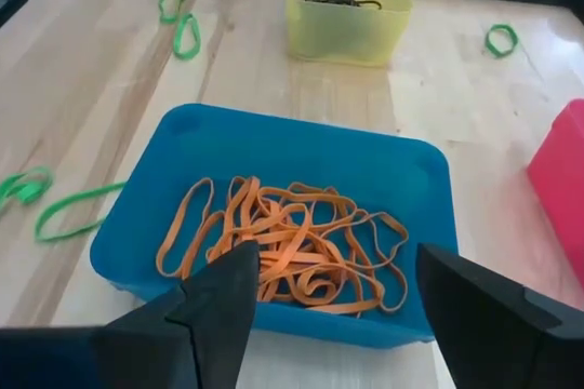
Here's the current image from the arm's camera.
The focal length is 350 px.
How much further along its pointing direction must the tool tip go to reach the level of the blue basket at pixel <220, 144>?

Approx. 156 millimetres

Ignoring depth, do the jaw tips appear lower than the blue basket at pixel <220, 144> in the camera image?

Yes

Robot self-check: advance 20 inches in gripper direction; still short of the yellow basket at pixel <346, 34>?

No

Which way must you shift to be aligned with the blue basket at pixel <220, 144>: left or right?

Left

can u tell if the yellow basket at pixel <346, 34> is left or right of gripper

Right

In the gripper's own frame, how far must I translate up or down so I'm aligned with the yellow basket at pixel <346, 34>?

Up 85 millimetres

